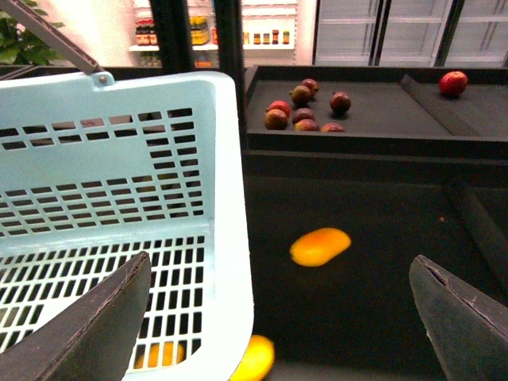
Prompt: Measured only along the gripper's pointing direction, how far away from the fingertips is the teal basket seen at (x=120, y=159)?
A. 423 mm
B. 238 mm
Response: B

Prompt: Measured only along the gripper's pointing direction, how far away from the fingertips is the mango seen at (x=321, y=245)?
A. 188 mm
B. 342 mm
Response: B

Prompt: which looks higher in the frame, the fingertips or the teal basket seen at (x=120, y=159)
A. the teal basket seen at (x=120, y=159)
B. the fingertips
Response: A

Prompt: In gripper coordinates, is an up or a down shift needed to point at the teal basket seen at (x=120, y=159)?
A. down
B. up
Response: A

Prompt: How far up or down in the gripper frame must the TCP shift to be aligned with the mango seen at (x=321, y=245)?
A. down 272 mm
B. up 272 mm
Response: A

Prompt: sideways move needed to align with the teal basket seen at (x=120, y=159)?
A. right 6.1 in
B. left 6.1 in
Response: B

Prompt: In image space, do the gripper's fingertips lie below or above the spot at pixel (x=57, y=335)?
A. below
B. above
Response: B

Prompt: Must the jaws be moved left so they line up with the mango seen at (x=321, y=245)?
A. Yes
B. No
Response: B

